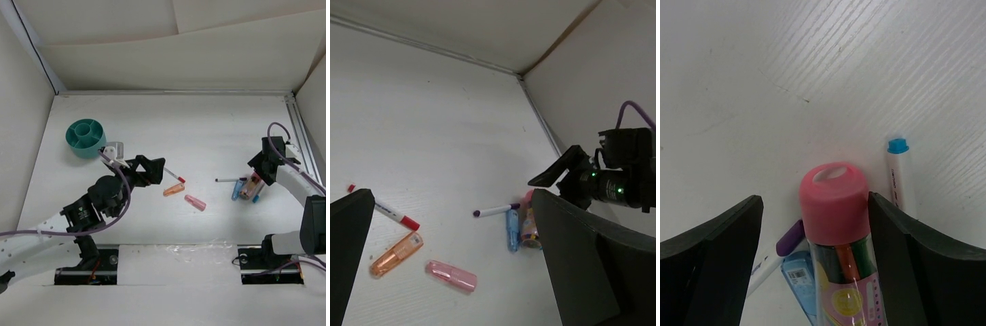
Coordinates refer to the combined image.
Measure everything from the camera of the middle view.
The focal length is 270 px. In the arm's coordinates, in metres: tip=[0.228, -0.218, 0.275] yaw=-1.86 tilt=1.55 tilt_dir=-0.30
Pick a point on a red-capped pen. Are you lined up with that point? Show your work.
Red-capped pen: pixel (388, 211)
Going straight down, the gripper lands at: (345, 291)
Offset right in the image ~ 0.033 m
Offset up in the image ~ 0.116 m
Image right, in the arm's axes = (cos(yaw), sin(yaw)) = (cos(-1.86), sin(-1.86)) = (-0.285, -0.958)
Image up, in the arm's axes = (-sin(yaw), cos(yaw)) = (0.958, -0.285)
Move = offset right * image right + offset up * image up = 0.033 * (-0.285, -0.958) + 0.116 * (0.958, -0.285) = (0.102, -0.065) m
New position = tip + move = (0.228, -0.218) + (0.102, -0.065) = (0.330, -0.283) m
Length of the move = sqrt(0.102**2 + (-0.065)**2) = 0.121 m
Lined up (within 0.02 m)? 0.121 >= 0.02, so no
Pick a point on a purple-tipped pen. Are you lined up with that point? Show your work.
Purple-tipped pen: pixel (497, 210)
Going straight down, the gripper lands at: (345, 291)
Offset right in the image ~ 0.245 m
Offset up in the image ~ 0.175 m
Image right, in the arm's axes = (cos(yaw), sin(yaw)) = (cos(-1.86), sin(-1.86)) = (-0.285, -0.958)
Image up, in the arm's axes = (-sin(yaw), cos(yaw)) = (0.958, -0.285)
Move = offset right * image right + offset up * image up = 0.245 * (-0.285, -0.958) + 0.175 * (0.958, -0.285) = (0.098, -0.285) m
New position = tip + move = (0.228, -0.218) + (0.098, -0.285) = (0.326, -0.503) m
Length of the move = sqrt(0.098**2 + (-0.285)**2) = 0.301 m
Lined up (within 0.02 m)? 0.301 >= 0.02, so no
